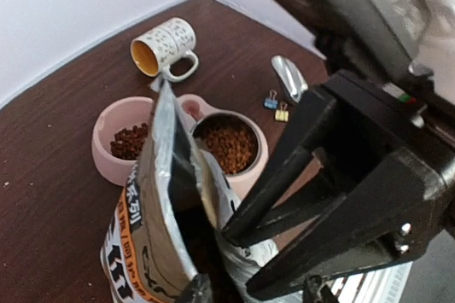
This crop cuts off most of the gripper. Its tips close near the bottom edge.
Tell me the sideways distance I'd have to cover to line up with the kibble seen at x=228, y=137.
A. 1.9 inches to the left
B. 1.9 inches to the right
A
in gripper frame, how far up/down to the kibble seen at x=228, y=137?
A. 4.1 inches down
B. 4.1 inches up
A
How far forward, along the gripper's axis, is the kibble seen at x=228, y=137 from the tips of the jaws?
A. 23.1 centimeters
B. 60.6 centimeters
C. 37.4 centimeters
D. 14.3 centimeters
C
